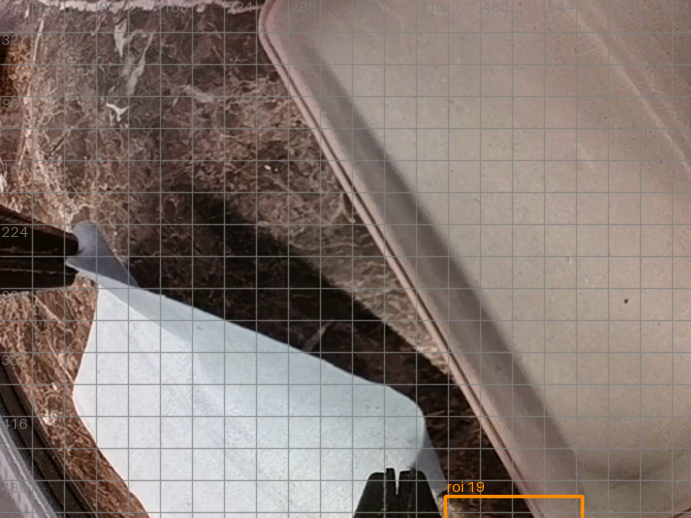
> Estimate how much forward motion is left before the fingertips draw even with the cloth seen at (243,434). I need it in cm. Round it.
3
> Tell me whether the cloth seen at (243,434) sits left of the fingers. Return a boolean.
true
